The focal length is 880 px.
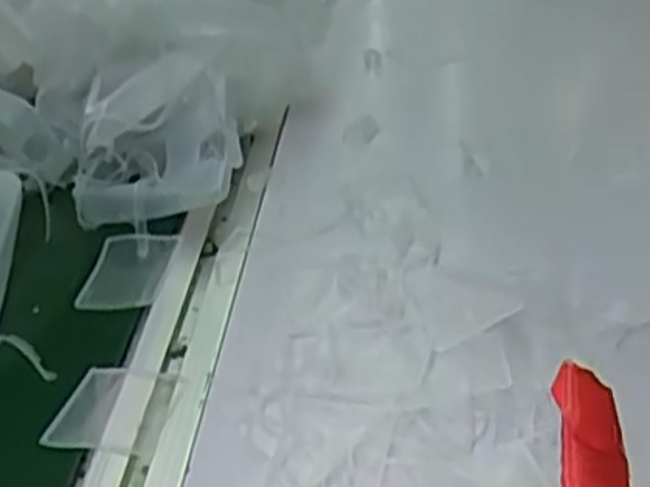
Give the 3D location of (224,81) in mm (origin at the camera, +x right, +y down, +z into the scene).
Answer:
(-57, -92, 503)

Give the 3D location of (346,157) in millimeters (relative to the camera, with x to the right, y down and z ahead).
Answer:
(13, -53, 545)

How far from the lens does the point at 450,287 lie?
1.368 ft

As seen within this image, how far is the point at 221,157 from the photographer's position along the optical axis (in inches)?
18.95

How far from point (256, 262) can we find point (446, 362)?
128 millimetres

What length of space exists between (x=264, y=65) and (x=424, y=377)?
0.260 meters

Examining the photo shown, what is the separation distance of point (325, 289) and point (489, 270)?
0.082 metres

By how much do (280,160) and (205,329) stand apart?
15.2cm

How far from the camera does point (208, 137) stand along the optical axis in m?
0.497

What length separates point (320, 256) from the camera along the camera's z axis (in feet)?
1.520

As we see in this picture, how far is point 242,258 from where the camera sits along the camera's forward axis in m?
0.466

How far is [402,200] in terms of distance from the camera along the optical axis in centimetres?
49.8

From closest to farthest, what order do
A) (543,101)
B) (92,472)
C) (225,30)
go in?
(92,472) < (225,30) < (543,101)

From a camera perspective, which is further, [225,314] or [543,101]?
[543,101]

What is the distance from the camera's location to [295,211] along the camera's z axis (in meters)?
0.505

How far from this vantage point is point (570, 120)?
83.7cm

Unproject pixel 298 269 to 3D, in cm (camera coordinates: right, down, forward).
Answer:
(-1.4, 1.3, 45.6)

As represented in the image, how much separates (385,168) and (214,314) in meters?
0.163

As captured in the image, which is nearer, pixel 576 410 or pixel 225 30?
pixel 576 410

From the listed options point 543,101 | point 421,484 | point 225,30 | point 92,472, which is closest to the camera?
point 421,484

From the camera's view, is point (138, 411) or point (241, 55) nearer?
point (138, 411)

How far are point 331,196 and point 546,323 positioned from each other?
164 millimetres

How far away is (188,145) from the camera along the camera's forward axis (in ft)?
1.660
